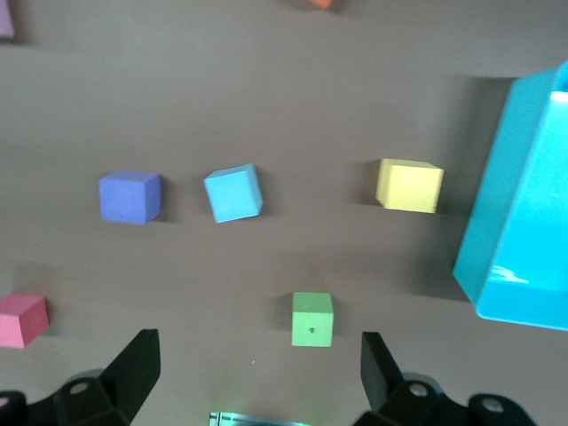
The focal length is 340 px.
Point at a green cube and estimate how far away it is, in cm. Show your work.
Position in the image: (312, 315)
Opposite edges: (312, 345), (313, 293)
Span in pixels = √((313 − 312)² + (345 − 293)²) = 52 px
Real span ≈ 7.9 cm
Depth = focal length × real span / span in pixels = 340 × 7.9 / 52 = 51.7 cm
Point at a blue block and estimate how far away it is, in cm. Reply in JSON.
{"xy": [130, 194], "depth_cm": 46.3}
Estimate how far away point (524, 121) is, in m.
0.42
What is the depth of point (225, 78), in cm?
47.3
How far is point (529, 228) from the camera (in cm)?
51.3
